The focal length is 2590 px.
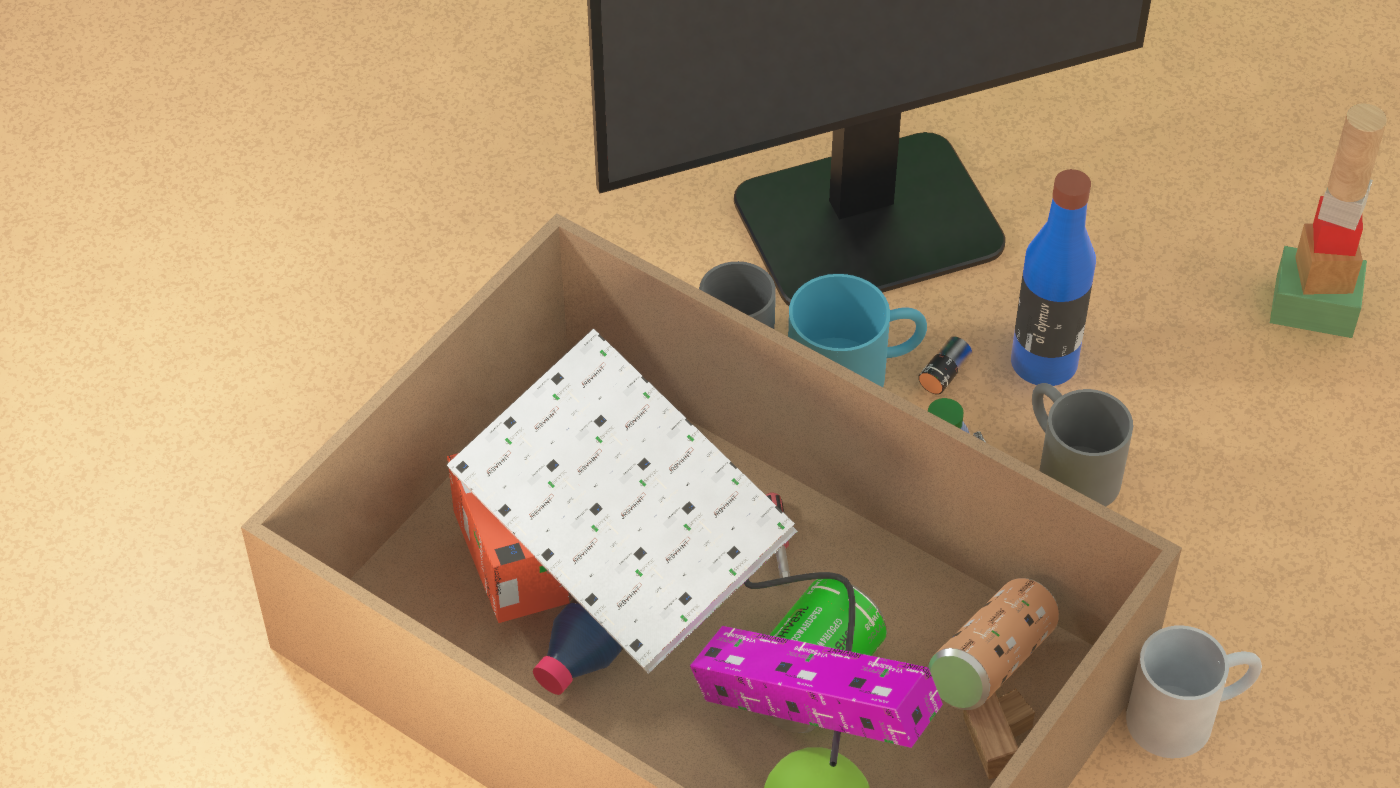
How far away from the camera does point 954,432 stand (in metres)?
2.045

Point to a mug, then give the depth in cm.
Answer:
[1182, 689], 209.0 cm

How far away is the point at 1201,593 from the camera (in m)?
2.153

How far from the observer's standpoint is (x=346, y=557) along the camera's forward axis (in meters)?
2.138

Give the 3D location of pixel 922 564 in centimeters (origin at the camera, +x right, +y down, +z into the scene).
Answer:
(18.6, 14.3, 216.9)

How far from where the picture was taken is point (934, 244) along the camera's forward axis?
238.3cm

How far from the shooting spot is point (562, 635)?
2.068m

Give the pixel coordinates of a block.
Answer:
(991, 736)

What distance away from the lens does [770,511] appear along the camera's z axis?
6.582 ft

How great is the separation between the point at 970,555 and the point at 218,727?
24.70 inches

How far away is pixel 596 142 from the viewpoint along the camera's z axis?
219.6 cm

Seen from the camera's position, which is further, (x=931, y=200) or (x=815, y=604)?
(x=931, y=200)

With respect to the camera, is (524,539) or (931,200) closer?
(524,539)

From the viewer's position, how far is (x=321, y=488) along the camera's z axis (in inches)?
80.57

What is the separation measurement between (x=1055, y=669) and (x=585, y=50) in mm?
828

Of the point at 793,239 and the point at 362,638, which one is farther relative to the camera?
the point at 793,239

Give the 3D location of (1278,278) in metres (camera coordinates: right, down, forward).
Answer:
(0.521, -0.104, 2.330)

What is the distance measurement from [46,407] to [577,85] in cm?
60.6

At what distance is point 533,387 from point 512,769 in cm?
30.6
